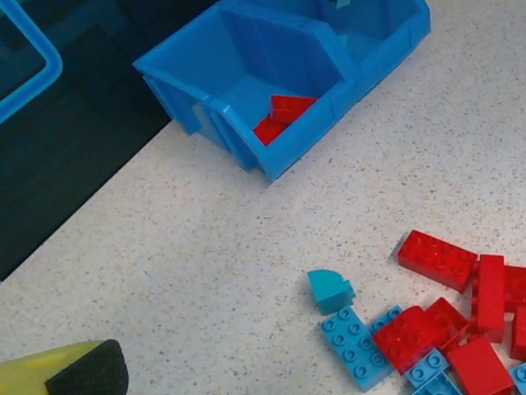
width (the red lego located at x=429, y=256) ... 0.04 metres
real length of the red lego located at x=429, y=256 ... 0.06 metres
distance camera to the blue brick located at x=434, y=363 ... 0.32 metres
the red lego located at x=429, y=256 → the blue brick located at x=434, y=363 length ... 0.09 metres
